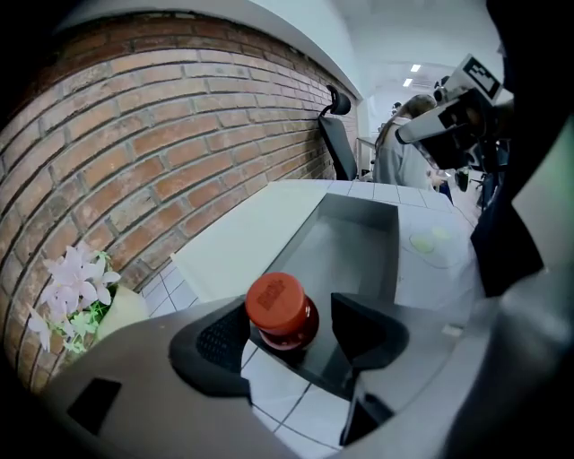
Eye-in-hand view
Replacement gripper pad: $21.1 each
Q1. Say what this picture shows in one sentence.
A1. The picture shows a wrist-level view of a gripper holding a small red-topped container near a grey tray, with a brick wall and flowers to the left.

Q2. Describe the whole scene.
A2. A gripper with black fingers holds a small container with a reddish-orange cap over a grey rectangular tray on a white tiled surface. A brick wall runs along the left, with pale pink flowers and green leaves beside it. In the background there is a black chair and a person in a light top, in a bright white room.

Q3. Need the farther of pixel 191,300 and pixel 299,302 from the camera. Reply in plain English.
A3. The more distant is pixel 191,300.

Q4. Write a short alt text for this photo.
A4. A gripper holds a small red-capped container above a grey tray on a white tiled table.

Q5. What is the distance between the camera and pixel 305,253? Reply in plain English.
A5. 212 mm from the camera.

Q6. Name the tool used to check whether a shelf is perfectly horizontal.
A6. A spirit level

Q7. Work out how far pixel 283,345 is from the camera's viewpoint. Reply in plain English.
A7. About 84 mm.

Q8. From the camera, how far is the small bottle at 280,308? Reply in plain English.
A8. About 69 mm.

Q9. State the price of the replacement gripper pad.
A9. $21.1

